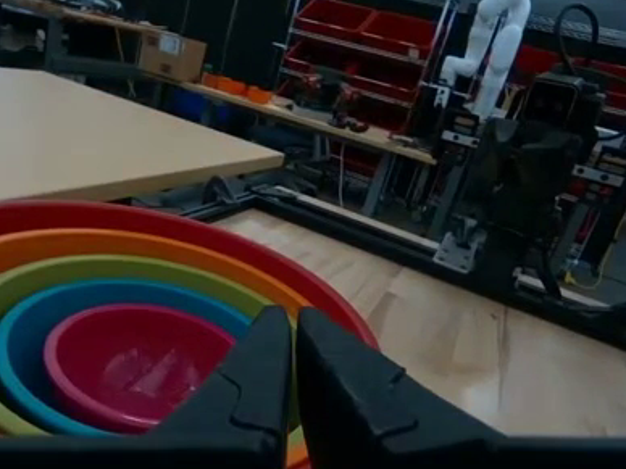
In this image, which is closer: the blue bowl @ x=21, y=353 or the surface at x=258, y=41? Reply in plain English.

That's the blue bowl @ x=21, y=353.

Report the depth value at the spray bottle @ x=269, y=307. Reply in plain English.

No spray bottle in view, so I can't say.

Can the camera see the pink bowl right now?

yes

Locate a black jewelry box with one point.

The camera can't see the black jewelry box from here.

